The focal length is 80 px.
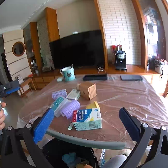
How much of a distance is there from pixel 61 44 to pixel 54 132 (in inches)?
67.36

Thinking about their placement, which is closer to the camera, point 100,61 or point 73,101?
point 73,101

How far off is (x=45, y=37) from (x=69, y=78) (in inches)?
91.89

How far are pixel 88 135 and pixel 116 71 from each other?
4.291ft

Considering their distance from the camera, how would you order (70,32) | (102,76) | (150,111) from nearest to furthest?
(150,111), (102,76), (70,32)

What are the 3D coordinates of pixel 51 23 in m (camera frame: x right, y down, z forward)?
(-0.837, -1.540, 1.440)

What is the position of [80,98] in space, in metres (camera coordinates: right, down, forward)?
(-0.015, 0.065, 0.354)

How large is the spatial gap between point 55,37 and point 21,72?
1.650 m

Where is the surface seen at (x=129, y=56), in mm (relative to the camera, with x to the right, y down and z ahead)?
(1028, -637, 1521)

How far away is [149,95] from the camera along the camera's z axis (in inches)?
10.64

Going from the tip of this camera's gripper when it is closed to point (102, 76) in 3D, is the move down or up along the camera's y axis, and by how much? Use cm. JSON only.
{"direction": "up", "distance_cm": 9.1}

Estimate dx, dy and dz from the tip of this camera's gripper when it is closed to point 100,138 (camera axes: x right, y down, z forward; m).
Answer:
(0.038, 0.107, 0.048)

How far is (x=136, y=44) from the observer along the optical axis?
51.63 inches

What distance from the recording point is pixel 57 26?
5.418ft

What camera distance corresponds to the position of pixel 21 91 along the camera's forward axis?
2.034 m

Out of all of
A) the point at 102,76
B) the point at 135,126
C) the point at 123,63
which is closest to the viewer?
the point at 135,126

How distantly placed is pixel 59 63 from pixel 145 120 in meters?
1.891

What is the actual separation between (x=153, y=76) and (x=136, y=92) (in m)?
1.262

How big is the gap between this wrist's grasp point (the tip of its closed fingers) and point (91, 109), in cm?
10.4

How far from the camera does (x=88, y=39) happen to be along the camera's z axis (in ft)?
4.317

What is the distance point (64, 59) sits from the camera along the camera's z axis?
1698mm

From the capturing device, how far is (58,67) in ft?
6.085

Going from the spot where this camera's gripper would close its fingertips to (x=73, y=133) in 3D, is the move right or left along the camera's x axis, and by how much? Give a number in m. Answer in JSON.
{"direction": "left", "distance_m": 0.039}

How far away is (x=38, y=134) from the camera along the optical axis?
0.058 meters

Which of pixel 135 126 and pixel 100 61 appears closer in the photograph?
pixel 135 126

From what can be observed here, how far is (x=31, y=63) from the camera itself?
2363 millimetres

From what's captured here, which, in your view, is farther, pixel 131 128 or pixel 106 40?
pixel 106 40
